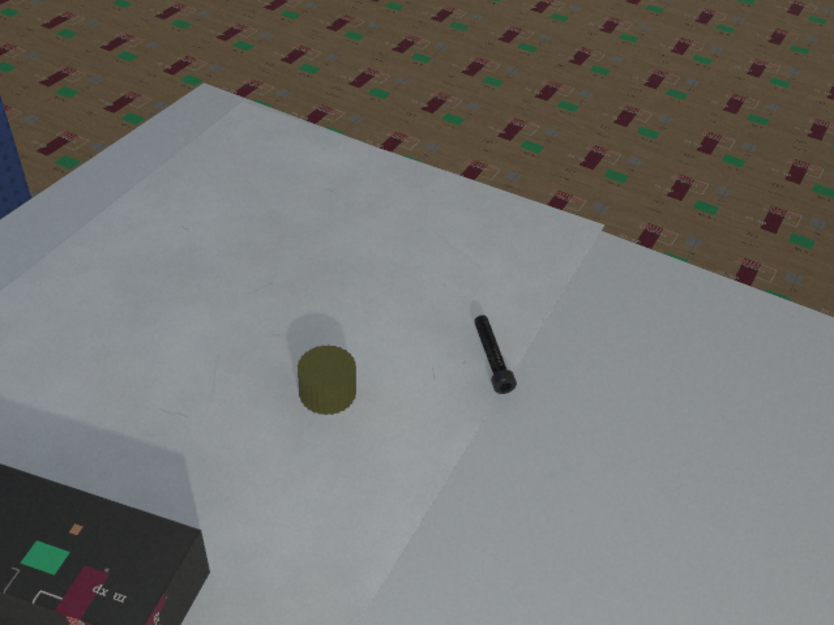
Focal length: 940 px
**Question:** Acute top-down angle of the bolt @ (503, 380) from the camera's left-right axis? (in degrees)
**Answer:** 78

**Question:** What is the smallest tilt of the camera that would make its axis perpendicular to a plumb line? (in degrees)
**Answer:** 44

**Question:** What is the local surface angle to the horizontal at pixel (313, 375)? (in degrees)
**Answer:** 0

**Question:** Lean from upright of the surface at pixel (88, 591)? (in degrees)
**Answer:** 90

